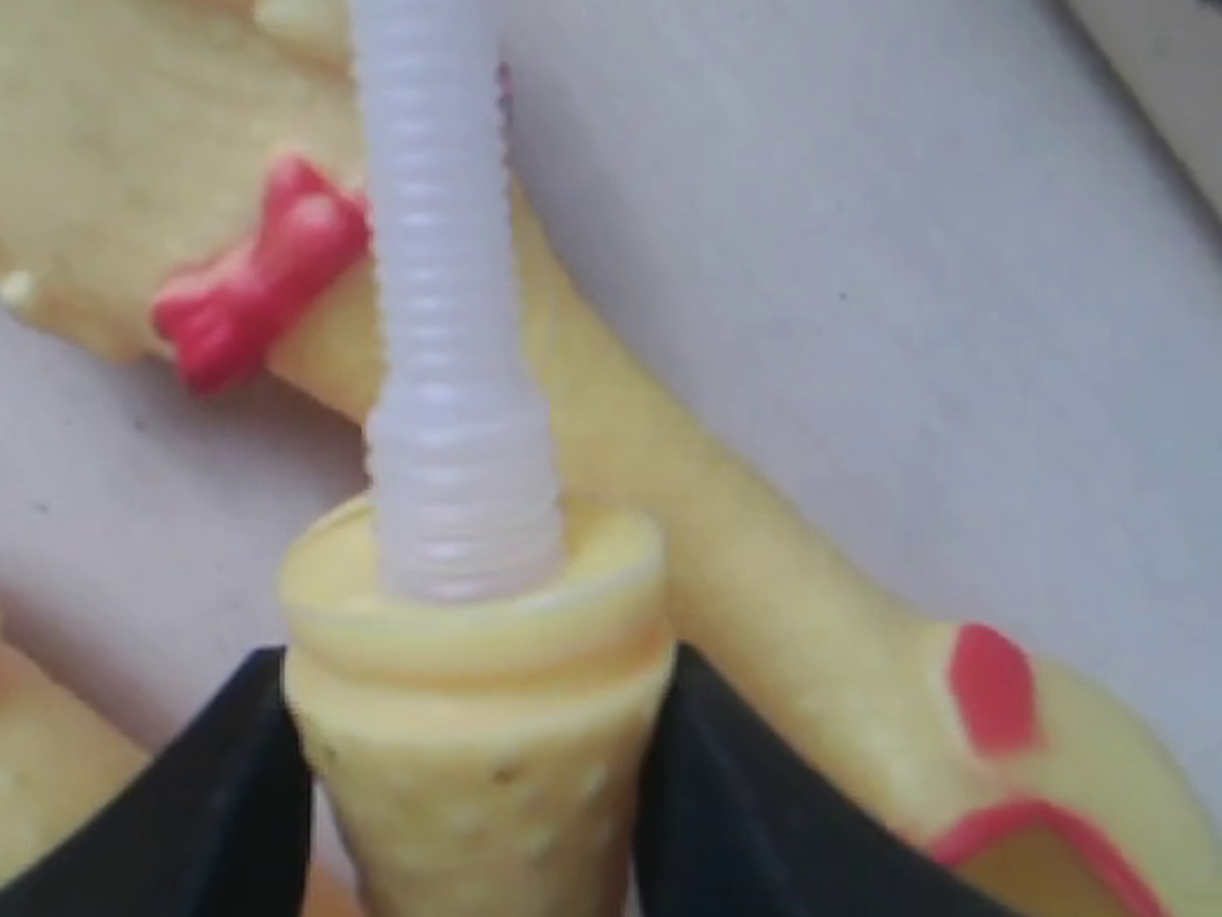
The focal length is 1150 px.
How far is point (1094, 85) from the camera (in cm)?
17.6
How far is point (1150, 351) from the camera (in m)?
0.18
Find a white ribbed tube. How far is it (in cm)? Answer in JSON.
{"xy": [458, 425], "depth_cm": 9.0}
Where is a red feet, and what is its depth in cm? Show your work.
Pixel: (225, 309)
Edge pixels: (178, 361), (338, 189)
Size in the image = √((338 − 178)² + (361 − 189)²) = 235 px
Physical size ≈ 2.6 cm
Depth = focal length × physical size / size in the image = 1150 × 2.6 / 235 = 12.7 cm
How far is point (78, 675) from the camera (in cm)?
16.9
